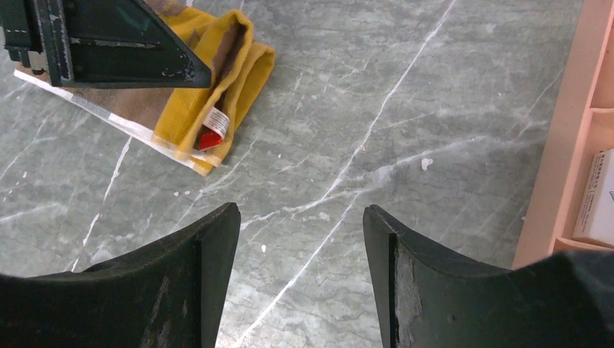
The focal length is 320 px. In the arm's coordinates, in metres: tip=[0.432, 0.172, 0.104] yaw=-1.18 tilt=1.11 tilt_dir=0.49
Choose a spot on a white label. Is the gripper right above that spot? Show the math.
White label: pixel (216, 122)
Going straight down, the gripper lands at: (330, 225)
Offset right in the picture ≈ -0.084 m
Offset up in the picture ≈ 0.078 m
Picture right, in the arm's axes = (cos(yaw), sin(yaw)) = (cos(-1.18), sin(-1.18)) = (0.381, -0.925)
Picture up, in the arm's axes = (-sin(yaw), cos(yaw)) = (0.925, 0.381)
Move = offset right × picture right + offset up × picture up = -0.084 × (0.381, -0.925) + 0.078 × (0.925, 0.381) = (0.040, 0.107) m
Target = tip + move = (0.432, 0.172) + (0.040, 0.107) = (0.472, 0.279) m
Length of the move = √(0.040² + 0.107²) = 0.114 m
Lined up (within 0.02 m)? 0.114 ≥ 0.02, so no
